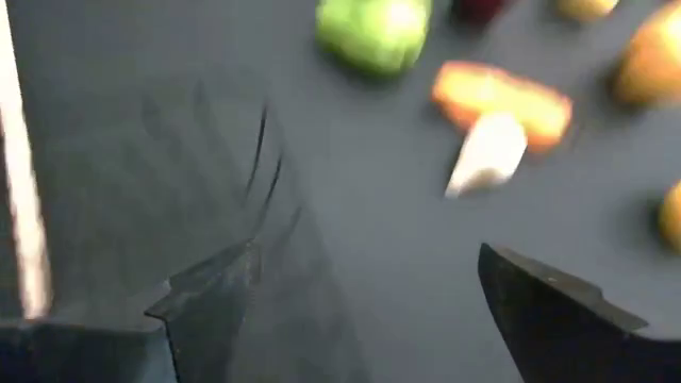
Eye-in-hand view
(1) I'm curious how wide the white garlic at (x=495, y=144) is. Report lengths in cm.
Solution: Maybe 4.6 cm.
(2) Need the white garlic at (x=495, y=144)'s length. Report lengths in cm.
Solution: I'd put the white garlic at (x=495, y=144) at 7.0 cm.
